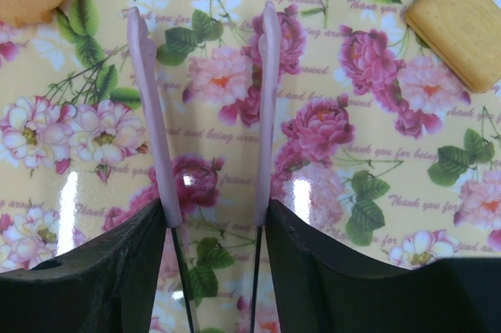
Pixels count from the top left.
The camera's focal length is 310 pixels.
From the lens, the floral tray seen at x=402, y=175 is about 16 cm away.
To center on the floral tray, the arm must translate right.
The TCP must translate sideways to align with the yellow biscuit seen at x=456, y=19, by 12 cm to the right.
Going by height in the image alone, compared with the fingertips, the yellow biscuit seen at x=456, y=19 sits higher.
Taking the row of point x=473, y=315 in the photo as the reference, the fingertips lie above it.
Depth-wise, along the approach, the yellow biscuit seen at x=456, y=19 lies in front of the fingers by 7 cm.
